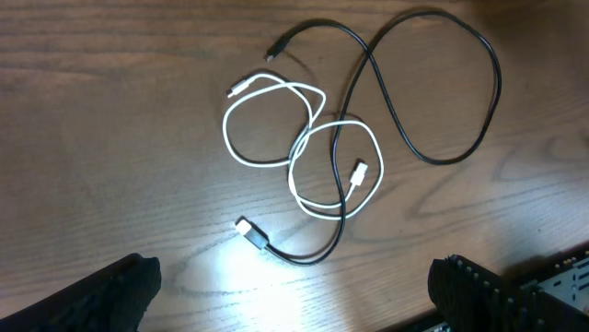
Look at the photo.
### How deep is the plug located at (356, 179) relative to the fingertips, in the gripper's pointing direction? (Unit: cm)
approximately 23.8 cm

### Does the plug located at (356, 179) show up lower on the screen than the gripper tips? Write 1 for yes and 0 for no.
0

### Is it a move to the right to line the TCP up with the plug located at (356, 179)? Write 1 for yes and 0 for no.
1

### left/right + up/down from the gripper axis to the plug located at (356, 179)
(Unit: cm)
right: 7.0 cm; down: 9.5 cm

